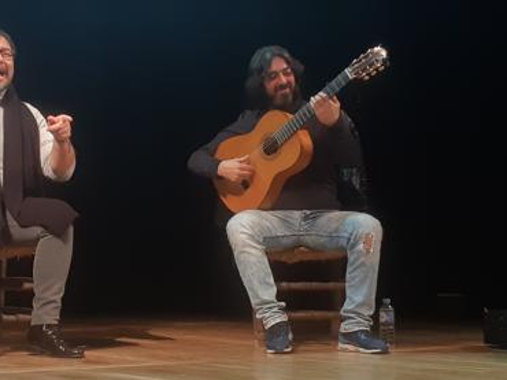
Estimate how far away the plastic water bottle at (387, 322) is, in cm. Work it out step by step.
Edge pixels: (387, 297), (387, 343)
Actual size ≈ 14.8 cm
Apparent size = 343 − 297 = 46 px
Focal length ≈ 1070 px
Depth = focal length × actual size / apparent size = 1070 × 14.8 / 46 = 344.3 cm
